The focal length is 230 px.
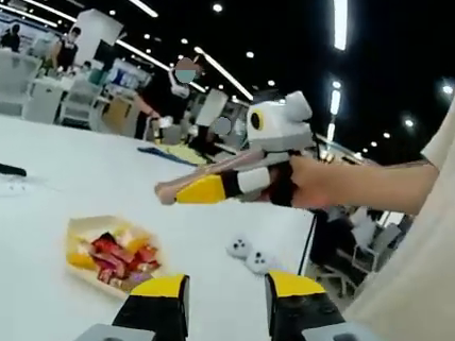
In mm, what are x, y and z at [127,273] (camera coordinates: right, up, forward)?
(-166, -173, 324)

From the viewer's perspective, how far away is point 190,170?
4.103ft

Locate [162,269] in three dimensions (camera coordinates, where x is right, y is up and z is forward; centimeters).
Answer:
(-12.5, -19.0, 39.2)

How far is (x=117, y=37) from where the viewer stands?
13.925ft

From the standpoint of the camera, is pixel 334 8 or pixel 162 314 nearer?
pixel 162 314

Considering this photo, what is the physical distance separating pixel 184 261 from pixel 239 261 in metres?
0.170

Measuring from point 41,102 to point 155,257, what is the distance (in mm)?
2679

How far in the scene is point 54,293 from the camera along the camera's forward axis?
21.5 centimetres

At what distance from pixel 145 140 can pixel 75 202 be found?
104.9 cm

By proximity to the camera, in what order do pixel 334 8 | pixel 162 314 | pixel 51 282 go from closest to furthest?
pixel 162 314 < pixel 51 282 < pixel 334 8

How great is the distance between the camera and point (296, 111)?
263mm

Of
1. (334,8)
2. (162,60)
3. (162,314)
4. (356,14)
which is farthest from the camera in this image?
(162,60)

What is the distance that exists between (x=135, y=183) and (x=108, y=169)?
114mm

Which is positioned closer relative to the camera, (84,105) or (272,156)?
(272,156)

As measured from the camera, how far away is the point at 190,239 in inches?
22.43

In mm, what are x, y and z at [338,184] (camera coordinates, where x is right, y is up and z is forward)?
(145, -18, 270)

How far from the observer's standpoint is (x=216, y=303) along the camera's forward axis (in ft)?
1.252

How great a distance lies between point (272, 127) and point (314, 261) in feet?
9.008

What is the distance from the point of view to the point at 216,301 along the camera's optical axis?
0.387 m

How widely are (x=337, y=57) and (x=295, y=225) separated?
313.0 cm

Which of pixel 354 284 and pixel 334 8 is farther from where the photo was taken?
pixel 354 284

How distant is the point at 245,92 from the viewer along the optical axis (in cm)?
511.4

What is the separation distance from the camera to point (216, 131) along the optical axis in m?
2.402
